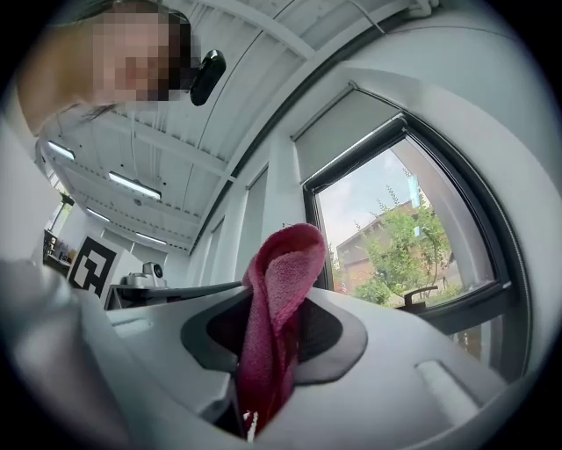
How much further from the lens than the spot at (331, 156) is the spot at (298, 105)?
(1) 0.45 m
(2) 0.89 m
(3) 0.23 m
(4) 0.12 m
3
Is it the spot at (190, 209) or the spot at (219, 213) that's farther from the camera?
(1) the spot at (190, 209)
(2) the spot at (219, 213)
1
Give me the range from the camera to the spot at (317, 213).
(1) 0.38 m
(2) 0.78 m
2
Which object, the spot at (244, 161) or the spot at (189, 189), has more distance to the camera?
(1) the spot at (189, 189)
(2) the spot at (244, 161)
1
